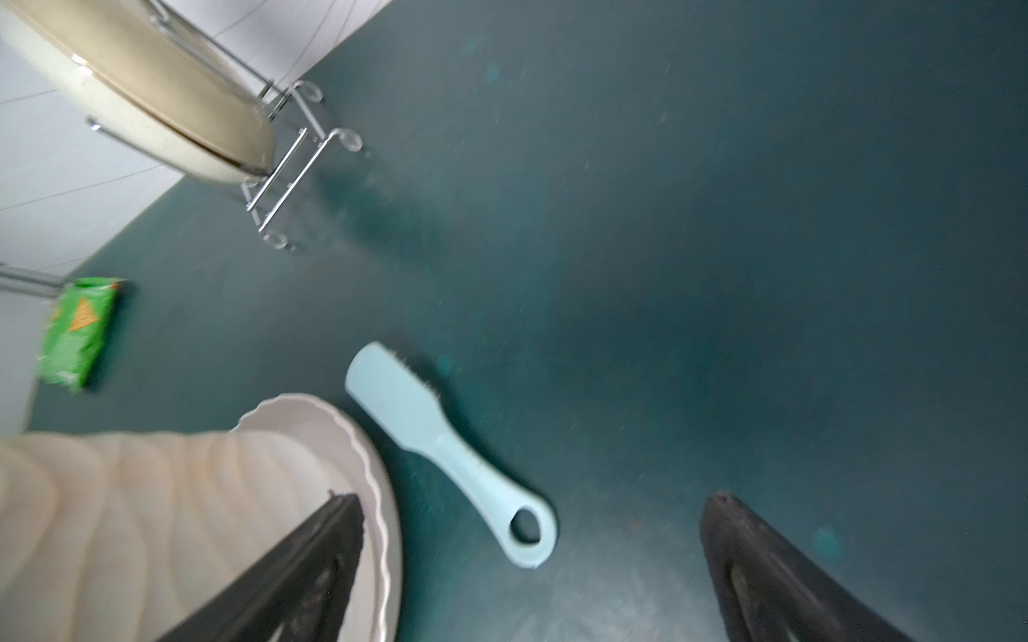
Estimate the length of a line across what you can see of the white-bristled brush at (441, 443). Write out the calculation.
True size ≈ 17.1 cm
Edge pixels: (356, 355), (550, 554)
Apparent size = √((550 − 356)² + (554 − 355)²) = 278 px
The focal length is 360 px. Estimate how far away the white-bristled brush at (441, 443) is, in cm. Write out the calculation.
Distance from the camera = focal length × true size ÷ apparent size = 360 × 17.1 ÷ 278 = 22.1 cm
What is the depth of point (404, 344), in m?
0.265
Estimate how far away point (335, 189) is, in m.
0.350
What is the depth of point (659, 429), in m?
0.182
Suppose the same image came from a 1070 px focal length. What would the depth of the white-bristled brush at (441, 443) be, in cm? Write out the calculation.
Distance from the camera = focal length × true size ÷ apparent size = 1070 × 17.1 ÷ 278 = 65.8 cm
